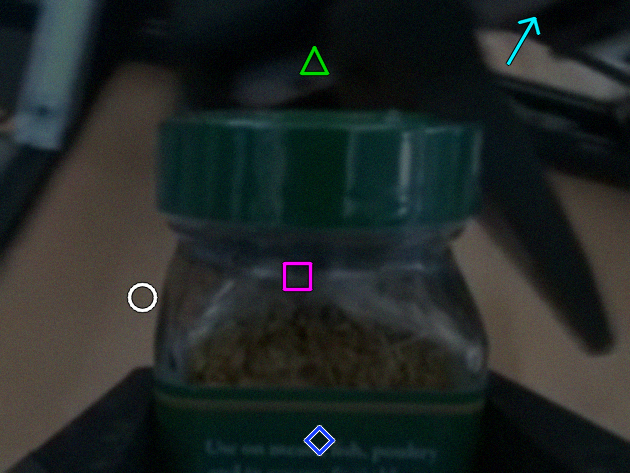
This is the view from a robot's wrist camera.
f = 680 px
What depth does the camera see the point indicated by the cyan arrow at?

Approx. 16.9 cm

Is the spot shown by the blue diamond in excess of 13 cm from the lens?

Nope

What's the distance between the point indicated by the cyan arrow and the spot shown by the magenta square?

Approx. 11.8 cm

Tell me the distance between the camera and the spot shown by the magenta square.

Approx. 7.9 cm

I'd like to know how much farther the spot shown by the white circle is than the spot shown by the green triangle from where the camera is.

Approx. 13.1 cm

